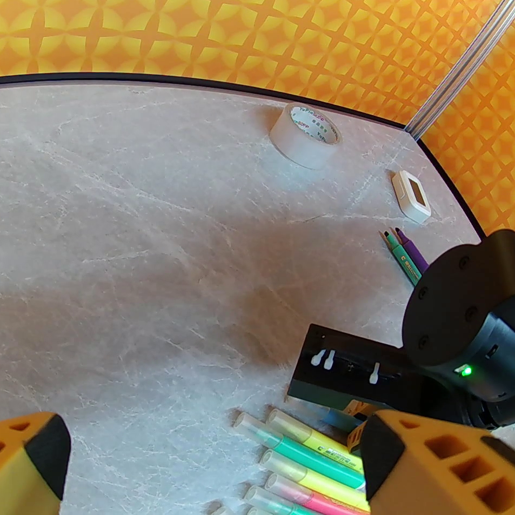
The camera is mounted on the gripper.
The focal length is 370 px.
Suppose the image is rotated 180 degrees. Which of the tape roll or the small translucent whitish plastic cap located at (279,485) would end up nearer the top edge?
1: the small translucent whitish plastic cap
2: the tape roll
1
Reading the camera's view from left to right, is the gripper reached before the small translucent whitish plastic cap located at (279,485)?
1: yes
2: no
1
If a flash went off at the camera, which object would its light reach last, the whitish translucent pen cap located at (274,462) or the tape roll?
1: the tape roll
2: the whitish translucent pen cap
1
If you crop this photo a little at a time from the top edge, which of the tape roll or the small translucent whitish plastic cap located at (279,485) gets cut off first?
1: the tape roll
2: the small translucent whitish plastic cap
1
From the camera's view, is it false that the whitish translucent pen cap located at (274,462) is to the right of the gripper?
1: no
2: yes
1
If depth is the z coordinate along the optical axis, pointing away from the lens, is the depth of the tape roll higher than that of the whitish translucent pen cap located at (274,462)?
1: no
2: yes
2
